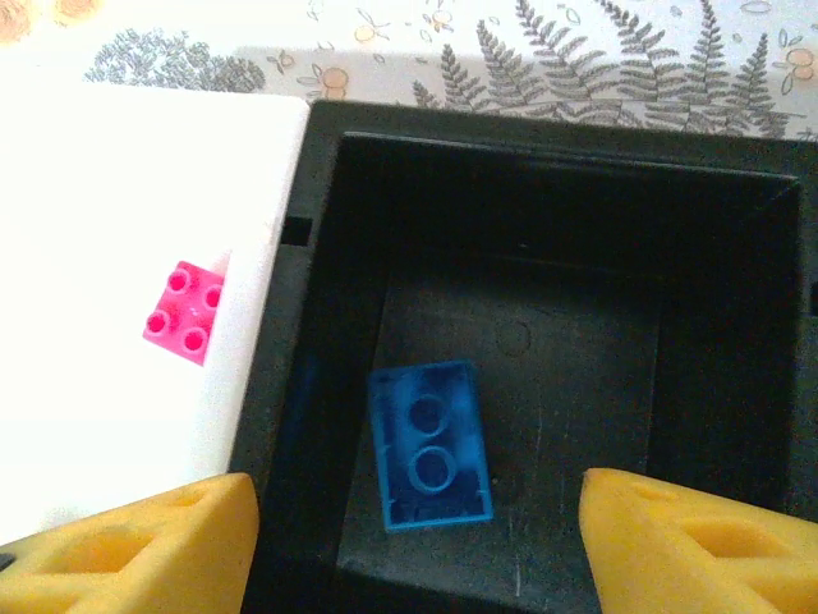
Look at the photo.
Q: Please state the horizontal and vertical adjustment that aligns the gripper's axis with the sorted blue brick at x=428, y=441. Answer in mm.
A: Right 4mm, down 31mm
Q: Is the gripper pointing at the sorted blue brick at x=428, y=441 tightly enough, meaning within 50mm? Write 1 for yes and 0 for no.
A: 1
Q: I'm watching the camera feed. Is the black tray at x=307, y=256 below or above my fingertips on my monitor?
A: Above
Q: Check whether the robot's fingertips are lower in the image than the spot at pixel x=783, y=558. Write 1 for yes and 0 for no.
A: 0
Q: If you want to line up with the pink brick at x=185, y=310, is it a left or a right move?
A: Left
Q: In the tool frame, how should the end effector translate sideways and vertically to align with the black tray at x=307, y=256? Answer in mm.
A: Left 25mm, up 34mm
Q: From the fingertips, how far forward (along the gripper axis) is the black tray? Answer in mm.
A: 38mm
